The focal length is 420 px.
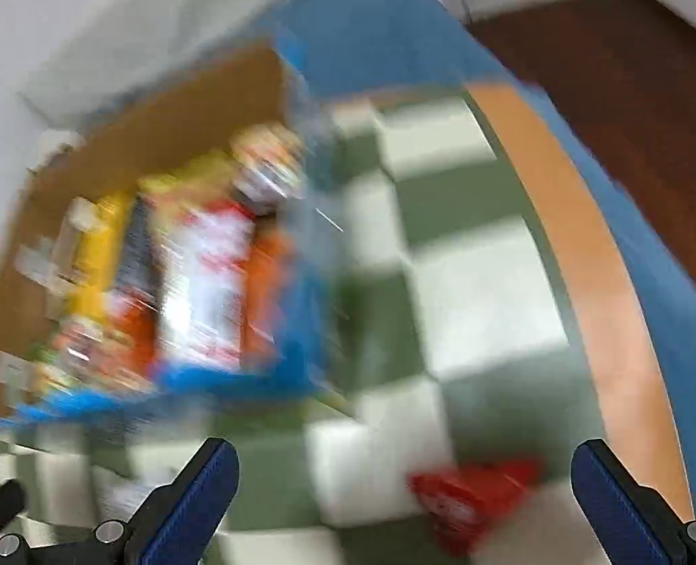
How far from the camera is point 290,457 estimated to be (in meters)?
0.24

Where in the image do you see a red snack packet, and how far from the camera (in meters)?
[467, 498], 0.179 meters

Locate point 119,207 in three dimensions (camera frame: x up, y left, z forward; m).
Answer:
(0.075, 0.217, 0.350)

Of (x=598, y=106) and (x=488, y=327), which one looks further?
(x=598, y=106)

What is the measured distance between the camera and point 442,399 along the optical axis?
220mm

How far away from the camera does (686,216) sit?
0.90m

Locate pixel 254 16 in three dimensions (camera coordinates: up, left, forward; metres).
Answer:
(1.017, 0.389, 1.345)

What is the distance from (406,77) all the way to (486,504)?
0.84 m

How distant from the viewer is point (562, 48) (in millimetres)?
1335

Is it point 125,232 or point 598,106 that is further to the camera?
point 598,106

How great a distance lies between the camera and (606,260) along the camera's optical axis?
0.677ft

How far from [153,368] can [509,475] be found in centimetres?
23.2

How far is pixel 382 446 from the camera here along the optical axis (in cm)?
22.4

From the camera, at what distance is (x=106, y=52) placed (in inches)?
50.96

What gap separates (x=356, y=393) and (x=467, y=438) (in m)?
0.07

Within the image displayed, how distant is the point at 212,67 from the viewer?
0.943 ft

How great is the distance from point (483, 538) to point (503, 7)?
2066mm

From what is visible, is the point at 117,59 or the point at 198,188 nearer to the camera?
the point at 198,188
